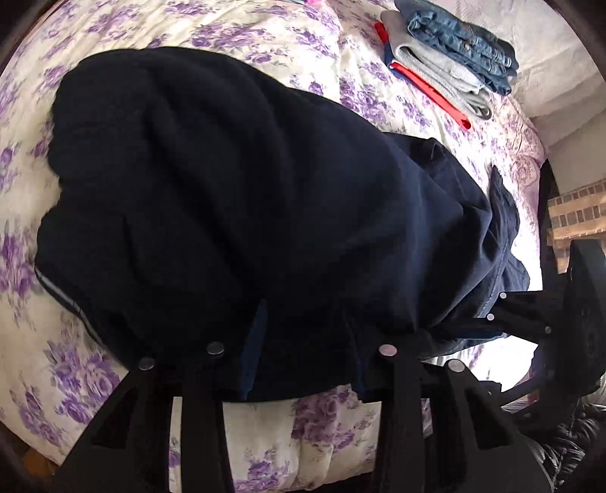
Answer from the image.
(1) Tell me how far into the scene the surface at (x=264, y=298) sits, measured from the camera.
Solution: ~0.108m.
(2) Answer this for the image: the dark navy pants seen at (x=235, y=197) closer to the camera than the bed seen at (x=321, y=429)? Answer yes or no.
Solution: Yes.
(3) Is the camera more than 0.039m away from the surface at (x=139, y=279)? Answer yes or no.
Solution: Yes.
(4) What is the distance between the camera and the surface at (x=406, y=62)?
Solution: ~0.232m.
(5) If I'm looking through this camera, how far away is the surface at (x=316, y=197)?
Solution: ~0.105m.
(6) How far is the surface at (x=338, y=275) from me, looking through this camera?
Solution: ~0.119m.
